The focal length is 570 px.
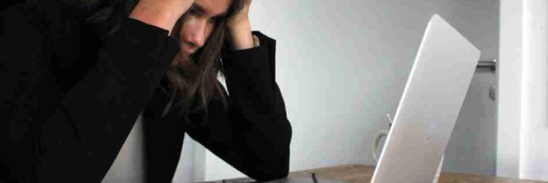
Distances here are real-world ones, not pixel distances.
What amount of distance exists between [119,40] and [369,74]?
1593 millimetres

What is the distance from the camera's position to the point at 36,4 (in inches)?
31.9

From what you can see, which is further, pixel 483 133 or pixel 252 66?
pixel 483 133

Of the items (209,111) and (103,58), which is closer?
(103,58)

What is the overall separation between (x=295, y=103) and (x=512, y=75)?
2.30 feet

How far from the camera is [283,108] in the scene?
118 cm

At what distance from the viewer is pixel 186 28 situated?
3.00 feet

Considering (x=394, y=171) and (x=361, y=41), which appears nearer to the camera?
(x=394, y=171)

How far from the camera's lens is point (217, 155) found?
4.15ft

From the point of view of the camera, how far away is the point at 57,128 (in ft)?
2.27

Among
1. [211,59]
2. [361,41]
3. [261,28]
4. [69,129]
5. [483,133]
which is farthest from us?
[483,133]

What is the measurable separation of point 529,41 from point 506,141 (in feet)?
1.08

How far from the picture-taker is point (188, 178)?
4.74 ft

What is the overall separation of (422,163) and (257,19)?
2.86 feet

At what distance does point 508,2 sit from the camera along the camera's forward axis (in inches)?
72.0

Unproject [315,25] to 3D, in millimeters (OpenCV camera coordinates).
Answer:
(139, -221, 1898)

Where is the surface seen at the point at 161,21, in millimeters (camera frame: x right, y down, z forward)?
(-155, -97, 782)

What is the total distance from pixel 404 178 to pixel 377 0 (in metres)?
1.60

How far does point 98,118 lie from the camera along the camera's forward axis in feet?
2.32

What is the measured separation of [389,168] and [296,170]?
1.12 meters

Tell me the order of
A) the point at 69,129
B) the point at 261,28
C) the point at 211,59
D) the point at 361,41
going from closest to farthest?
the point at 69,129 → the point at 211,59 → the point at 261,28 → the point at 361,41

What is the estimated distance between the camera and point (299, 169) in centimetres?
182

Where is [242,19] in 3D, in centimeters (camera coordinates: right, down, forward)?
(-6, -13, 105)
